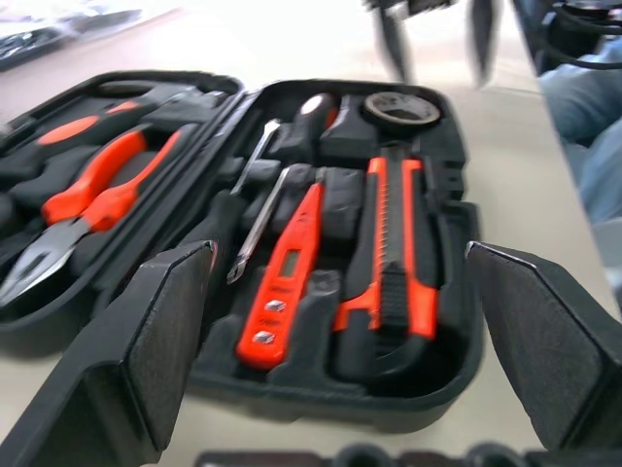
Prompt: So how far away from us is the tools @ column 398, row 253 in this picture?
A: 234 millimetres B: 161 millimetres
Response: B

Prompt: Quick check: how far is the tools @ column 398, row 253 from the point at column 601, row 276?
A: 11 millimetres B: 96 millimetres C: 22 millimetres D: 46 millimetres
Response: B

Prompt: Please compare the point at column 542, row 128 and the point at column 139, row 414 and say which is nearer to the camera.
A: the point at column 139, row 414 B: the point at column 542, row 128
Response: A

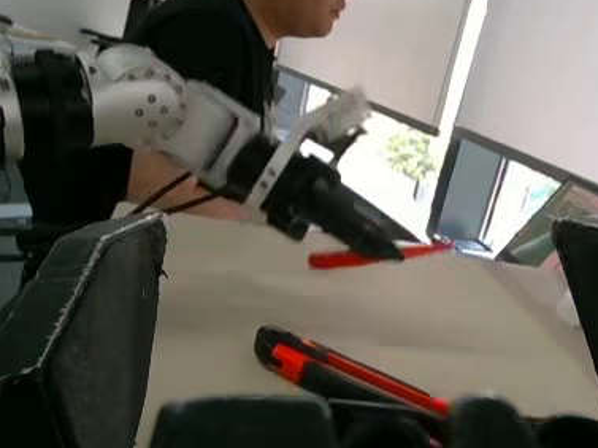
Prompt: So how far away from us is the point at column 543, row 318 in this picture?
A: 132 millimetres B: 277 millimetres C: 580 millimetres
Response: C

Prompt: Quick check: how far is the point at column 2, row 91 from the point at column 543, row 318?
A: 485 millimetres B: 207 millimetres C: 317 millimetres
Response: A

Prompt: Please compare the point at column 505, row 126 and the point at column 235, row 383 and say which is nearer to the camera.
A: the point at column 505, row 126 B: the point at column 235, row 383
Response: B

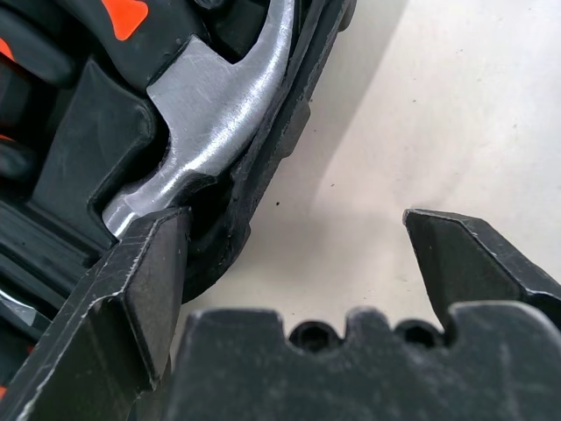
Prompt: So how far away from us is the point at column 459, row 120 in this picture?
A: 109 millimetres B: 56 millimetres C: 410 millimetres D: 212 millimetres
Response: A

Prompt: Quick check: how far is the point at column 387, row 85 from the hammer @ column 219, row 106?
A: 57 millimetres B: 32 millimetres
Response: A

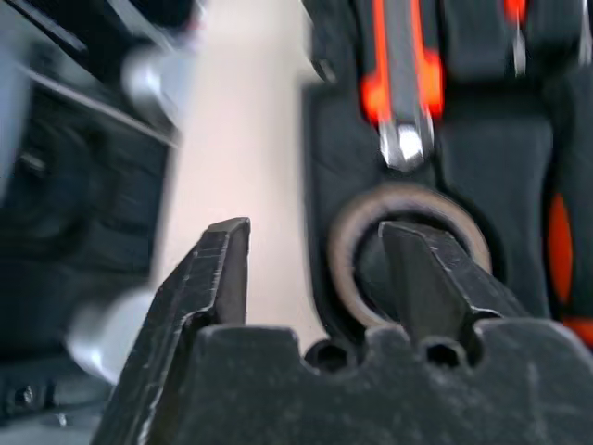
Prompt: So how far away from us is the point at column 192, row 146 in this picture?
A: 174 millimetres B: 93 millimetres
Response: A

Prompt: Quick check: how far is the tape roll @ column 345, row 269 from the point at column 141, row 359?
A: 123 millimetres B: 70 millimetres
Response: B

